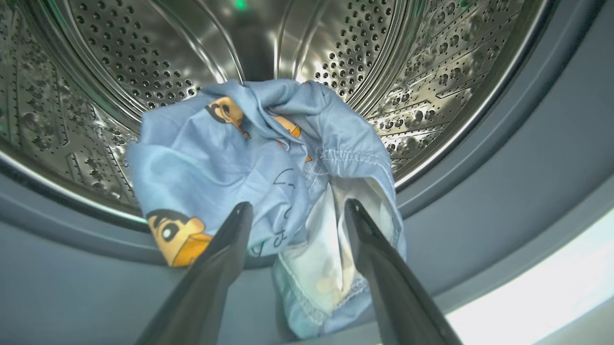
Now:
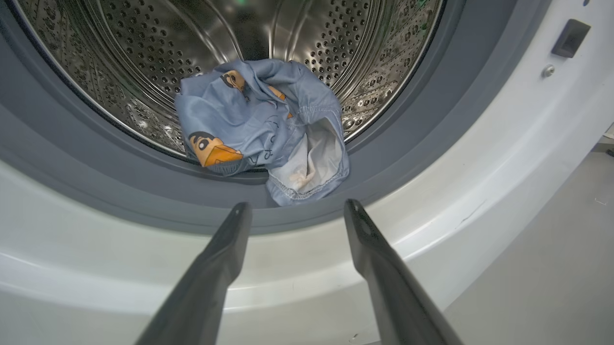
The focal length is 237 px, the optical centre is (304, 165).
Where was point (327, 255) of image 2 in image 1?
out of view
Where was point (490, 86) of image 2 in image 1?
out of view
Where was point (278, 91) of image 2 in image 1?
[291, 124]
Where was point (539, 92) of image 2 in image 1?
out of view
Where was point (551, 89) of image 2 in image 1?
out of view
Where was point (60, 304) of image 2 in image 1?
out of view
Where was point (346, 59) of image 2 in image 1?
[363, 72]
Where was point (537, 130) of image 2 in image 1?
out of view
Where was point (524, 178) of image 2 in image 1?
out of view
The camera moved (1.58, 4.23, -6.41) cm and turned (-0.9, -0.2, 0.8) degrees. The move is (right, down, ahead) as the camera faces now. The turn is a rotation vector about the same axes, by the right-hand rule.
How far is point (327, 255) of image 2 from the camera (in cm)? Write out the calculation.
Same point in image 1: out of view, so can't triangulate
Depth ≈ 21.8 cm
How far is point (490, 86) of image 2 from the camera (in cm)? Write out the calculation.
Same point in image 1: out of view, so can't triangulate
Depth ≈ 14.9 cm
